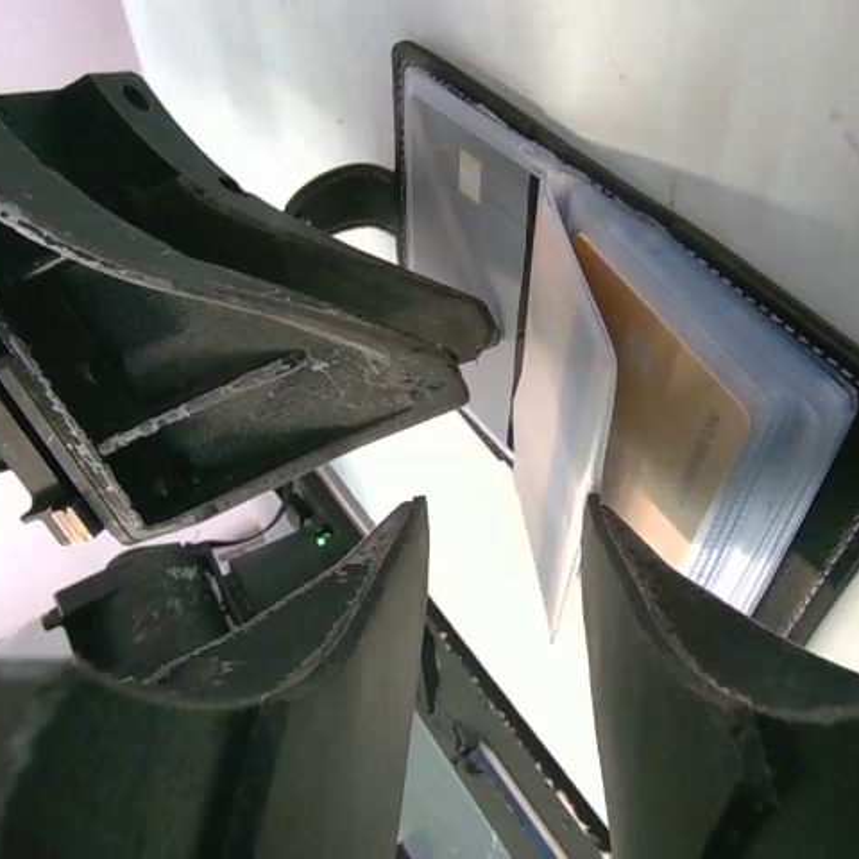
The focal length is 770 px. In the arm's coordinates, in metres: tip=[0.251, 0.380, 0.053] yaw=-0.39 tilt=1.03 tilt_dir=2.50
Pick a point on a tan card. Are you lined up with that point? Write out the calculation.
Tan card: pixel (680, 425)
Where the gripper would land if lowered straight down: (592, 477)
Gap right in the picture ≈ 0.017 m
Gap up in the picture ≈ 0.022 m
Picture right, in the arm's axes = (cos(yaw), sin(yaw)) = (cos(-0.39), sin(-0.39)) = (0.925, -0.380)
Picture up, in the arm's axes = (-sin(yaw), cos(yaw)) = (0.380, 0.925)
Move = gap right × picture right + gap up × picture up = 0.017 × (0.925, -0.380) + 0.022 × (0.380, 0.925) = (0.024, 0.014) m
Target = tip + move = (0.251, 0.380) + (0.024, 0.014) = (0.275, 0.394) m
Distance to move = √(0.024² + 0.014²) = 0.028 m
Lined up (within 0.02 m)? 0.028 ≥ 0.02, so no
